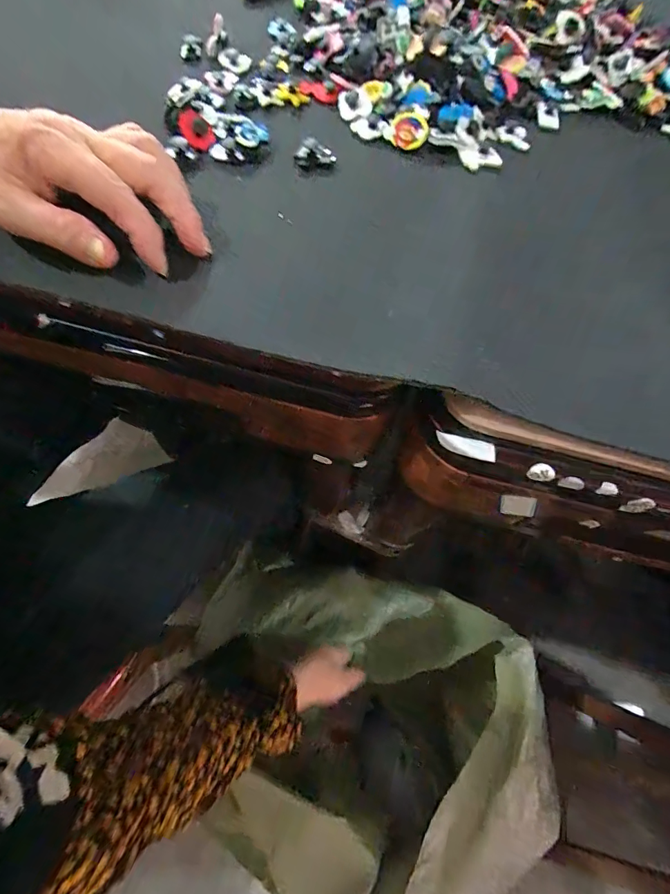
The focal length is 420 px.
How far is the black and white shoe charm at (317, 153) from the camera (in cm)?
30.1
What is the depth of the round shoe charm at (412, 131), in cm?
31.2
